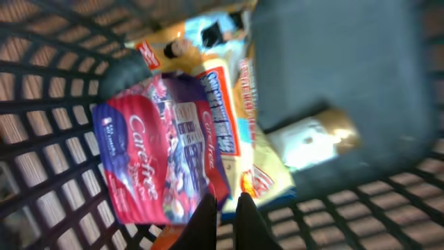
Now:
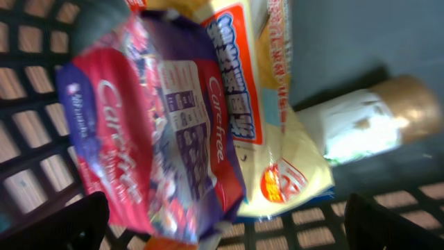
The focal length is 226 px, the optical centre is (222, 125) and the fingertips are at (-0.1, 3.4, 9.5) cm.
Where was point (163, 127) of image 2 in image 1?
[176, 144]
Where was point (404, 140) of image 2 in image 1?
[338, 151]
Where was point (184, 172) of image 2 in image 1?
[189, 172]
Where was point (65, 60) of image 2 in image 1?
[96, 100]
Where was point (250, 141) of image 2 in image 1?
[232, 154]
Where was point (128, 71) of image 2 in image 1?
[152, 110]
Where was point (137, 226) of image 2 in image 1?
[152, 218]
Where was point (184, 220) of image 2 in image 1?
[189, 206]
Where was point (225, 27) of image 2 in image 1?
[212, 79]
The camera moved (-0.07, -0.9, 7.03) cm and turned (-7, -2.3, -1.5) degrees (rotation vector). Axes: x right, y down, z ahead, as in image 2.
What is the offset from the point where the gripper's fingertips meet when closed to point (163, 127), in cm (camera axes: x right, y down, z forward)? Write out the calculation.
Match in image 1: (176, 144)
Lens distortion: small
With the camera's turn undone = (176, 144) rotated by (7, 2.3, 1.5) degrees = (185, 115)
Parallax in x = 185 - 163 = 22 px
Pixels from centre = 185 - 222 = -37 px
Depth = (focal length * move right - pixels from centre * move ahead) / parallax = (226 * (-0.07) - (-37) * 7.03) / 22 = (-15.82 - (-260.11)) / 22 = 244.29 / 22 = 11.1 cm
Right of the camera = (x - centre x) * depth / focal length = (163 - 222) * 11.1 / 226 = -2.9 cm
Down from the camera = (y - centre y) * depth / focal length = (127 - 125) * 11.1 / 226 = 0.1 cm
Offset = (right, down, depth) - fingertips = (-2.9, 0.1, 11.1) - (-0.1, 3.4, 9.5) = (-2.8, -3.3, 1.6) cm
Between the fingers? no
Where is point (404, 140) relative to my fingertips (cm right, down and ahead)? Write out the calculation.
Match in image 1: (338, 151)
Lens distortion: small
With the camera's turn undone = (338, 151) rotated by (7, 2.3, 1.5) degrees = (348, 127)
Parallax in x = 348 - 404 = -56 px
Pixels from centre = 348 - 222 = 126 px
Depth = (focal length * move right - pixels from centre * move ahead) / parallax = (226 * (-0.07) - 126 * 7.03) / (-56) = (-15.82 - 885.78) / (-56) = -901.6 / (-56) = 16.1 cm
Right of the camera = (x - centre x) * depth / focal length = (404 - 222) * 16.1 / 226 = 13.0 cm
Down from the camera = (y - centre y) * depth / focal length = (140 - 125) * 16.1 / 226 = 1.1 cm
Offset = (right, down, depth) - fingertips = (13.0, 1.1, 16.1) - (-0.1, 3.4, 9.5) = (13.1, -2.3, 6.6) cm
Between the fingers? no
